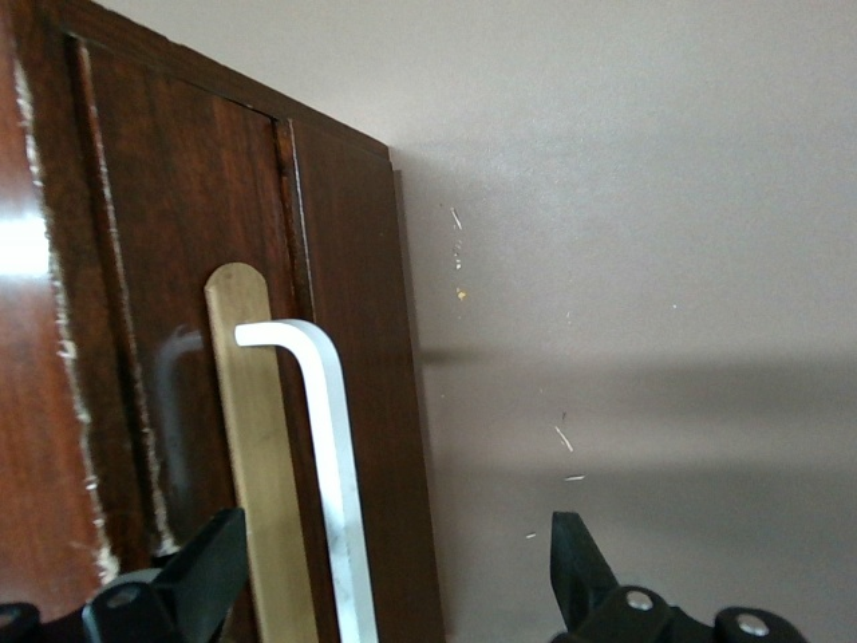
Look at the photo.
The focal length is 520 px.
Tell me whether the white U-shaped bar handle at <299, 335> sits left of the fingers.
yes
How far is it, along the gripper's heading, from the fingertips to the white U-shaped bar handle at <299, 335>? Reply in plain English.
6 mm forward.
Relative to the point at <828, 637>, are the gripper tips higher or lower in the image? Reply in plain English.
In the image, the gripper tips appear higher than the point at <828, 637>.
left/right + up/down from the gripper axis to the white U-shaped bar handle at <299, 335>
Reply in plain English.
The gripper should go 32 mm left and 59 mm up.
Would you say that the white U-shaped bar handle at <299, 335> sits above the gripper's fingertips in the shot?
Yes.
